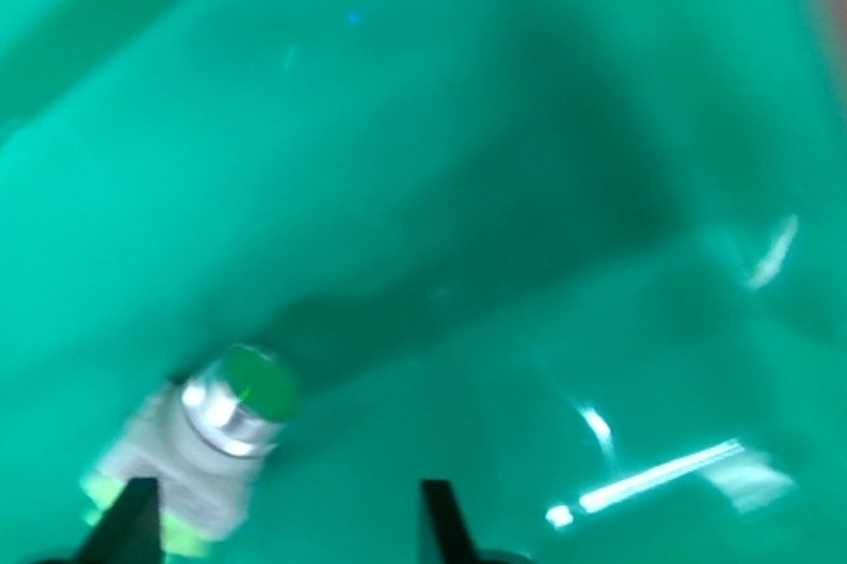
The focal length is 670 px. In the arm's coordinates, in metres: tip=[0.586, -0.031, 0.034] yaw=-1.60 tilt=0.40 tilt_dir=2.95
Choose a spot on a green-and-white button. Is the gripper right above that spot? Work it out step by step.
Green-and-white button: pixel (216, 432)
Spot straight below the gripper: (305, 399)
Gap right in the image ≈ -0.023 m
Gap up in the image ≈ 0.005 m, after correcting for the viewing angle (in raw pixels, the point is below the landing spot)
Image right, in the arm's axes = (cos(yaw), sin(yaw)) = (cos(-1.60), sin(-1.60)) = (-0.029, -1.000)
Image up, in the arm's axes = (-sin(yaw), cos(yaw)) = (1.000, -0.029)
Move = gap right · image right + gap up · image up = -0.023 · (-0.029, -1.000) + 0.005 · (1.000, -0.029) = (0.006, 0.023) m
Goal = tip + move = (0.586, -0.031) + (0.006, 0.023) = (0.592, -0.008) m
Length of the move = √(0.006² + 0.023²) = 0.024 m
Lined up (within 0.02 m)? 0.024 ≥ 0.02, so no
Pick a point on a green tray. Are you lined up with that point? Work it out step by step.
Green tray: pixel (499, 100)
Spot straight below the gripper: (305, 399)
Gap right in the image ≈ 0.048 m
Gap up in the image ≈ 0.090 m
Image right, in the arm's axes = (cos(yaw), sin(yaw)) = (cos(-1.60), sin(-1.60)) = (-0.029, -1.000)
Image up, in the arm's axes = (-sin(yaw), cos(yaw)) = (1.000, -0.029)
Move = gap right · image right + gap up · image up = 0.048 · (-0.029, -1.000) + 0.090 · (1.000, -0.029) = (0.089, -0.051) m
Goal = tip + move = (0.586, -0.031) + (0.089, -0.051) = (0.675, -0.082) m
Length of the move = √(0.089² + (-0.051)²) = 0.103 m
Lined up (within 0.02 m)? 0.103 ≥ 0.02, so no
